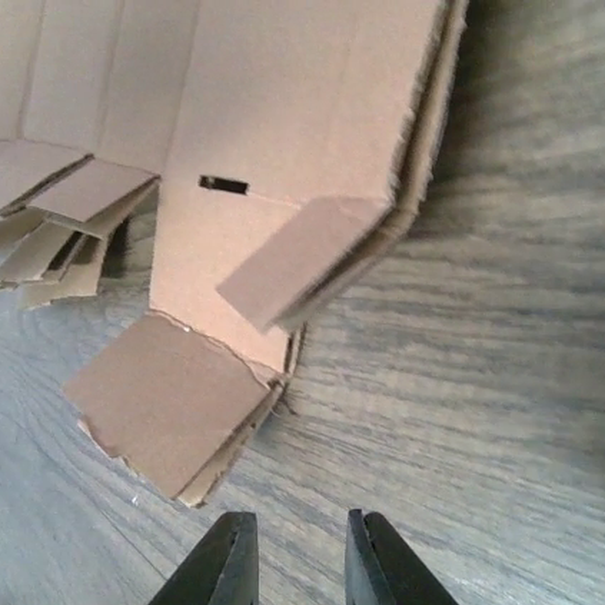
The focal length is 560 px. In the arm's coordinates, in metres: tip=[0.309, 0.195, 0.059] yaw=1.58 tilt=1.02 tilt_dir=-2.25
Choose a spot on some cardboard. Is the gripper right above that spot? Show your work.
Cardboard: pixel (281, 120)
Spot straight below the gripper: (468, 515)
Error right in the picture ≈ -0.054 m
Error up in the picture ≈ 0.114 m
Picture right, in the arm's axes = (cos(yaw), sin(yaw)) = (cos(1.58), sin(1.58)) = (-0.009, 1.000)
Picture up, in the arm's axes = (-sin(yaw), cos(yaw)) = (-1.000, -0.009)
Move = error right × picture right + error up × picture up = -0.054 × (-0.009, 1.000) + 0.114 × (-1.000, -0.009) = (-0.114, -0.055) m
Target = tip + move = (0.309, 0.195) + (-0.114, -0.055) = (0.195, 0.140) m
Distance to move = √((-0.114)² + (-0.055)²) = 0.127 m
Lined up (within 0.02 m)? 0.127 ≥ 0.02, so no
